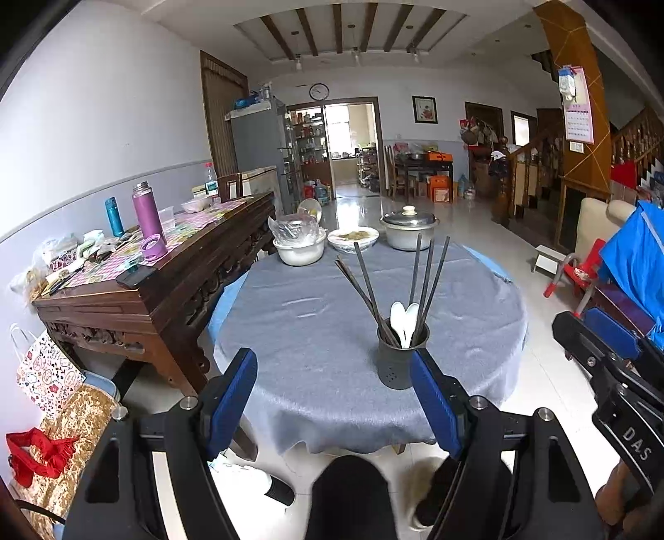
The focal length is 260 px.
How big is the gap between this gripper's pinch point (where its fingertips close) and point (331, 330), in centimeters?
42.9

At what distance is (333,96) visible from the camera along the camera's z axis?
3868 millimetres

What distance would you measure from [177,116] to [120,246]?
5.722ft

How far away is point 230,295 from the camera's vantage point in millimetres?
719

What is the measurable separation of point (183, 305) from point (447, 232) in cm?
287.4

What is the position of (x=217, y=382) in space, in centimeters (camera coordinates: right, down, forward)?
(-4.5, 3.8, 8.8)

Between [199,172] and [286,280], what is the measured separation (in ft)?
6.948

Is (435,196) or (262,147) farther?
(435,196)

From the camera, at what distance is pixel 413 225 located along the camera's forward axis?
80.8 cm

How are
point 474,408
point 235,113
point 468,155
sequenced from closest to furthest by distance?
1. point 474,408
2. point 235,113
3. point 468,155

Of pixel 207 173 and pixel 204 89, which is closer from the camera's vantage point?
pixel 207 173

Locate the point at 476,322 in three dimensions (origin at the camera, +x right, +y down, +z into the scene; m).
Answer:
(0.328, 0.084, 0.507)

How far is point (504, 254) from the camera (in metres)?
2.098

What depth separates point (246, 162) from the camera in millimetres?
2915

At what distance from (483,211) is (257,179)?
3388 millimetres

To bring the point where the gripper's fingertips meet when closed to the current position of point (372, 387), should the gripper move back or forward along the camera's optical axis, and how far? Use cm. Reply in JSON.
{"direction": "forward", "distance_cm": 27.8}

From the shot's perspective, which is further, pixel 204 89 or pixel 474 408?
pixel 204 89

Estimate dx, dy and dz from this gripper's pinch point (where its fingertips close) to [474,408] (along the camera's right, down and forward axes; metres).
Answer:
(0.049, 0.007, -0.061)

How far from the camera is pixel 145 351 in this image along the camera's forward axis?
0.488m

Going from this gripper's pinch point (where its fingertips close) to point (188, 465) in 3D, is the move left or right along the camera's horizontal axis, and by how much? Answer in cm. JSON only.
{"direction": "left", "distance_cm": 3.9}

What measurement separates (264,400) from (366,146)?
5.213 metres

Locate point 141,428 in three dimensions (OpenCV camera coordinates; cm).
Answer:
(-6.8, 5.1, 6.1)

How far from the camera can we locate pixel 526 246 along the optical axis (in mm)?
2191

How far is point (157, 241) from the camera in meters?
0.504

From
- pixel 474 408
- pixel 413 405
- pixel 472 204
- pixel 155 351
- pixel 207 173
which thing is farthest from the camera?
pixel 472 204

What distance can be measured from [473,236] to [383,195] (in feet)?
8.658

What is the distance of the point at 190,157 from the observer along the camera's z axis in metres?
1.954
